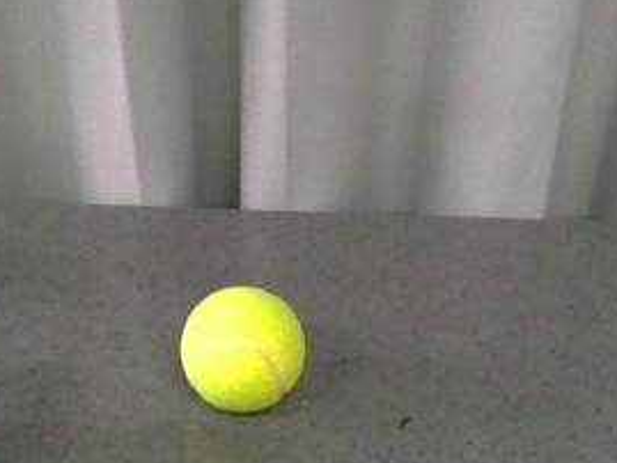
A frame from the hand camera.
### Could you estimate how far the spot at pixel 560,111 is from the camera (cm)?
66.3 cm

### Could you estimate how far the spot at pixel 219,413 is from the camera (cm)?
50.2 cm

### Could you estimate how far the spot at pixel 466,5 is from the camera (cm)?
63.7 cm

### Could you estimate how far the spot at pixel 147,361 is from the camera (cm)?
53.9 cm

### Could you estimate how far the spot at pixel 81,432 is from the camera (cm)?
48.6 cm

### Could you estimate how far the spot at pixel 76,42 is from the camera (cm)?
64.1 cm

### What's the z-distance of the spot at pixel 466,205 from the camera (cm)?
71.3 cm

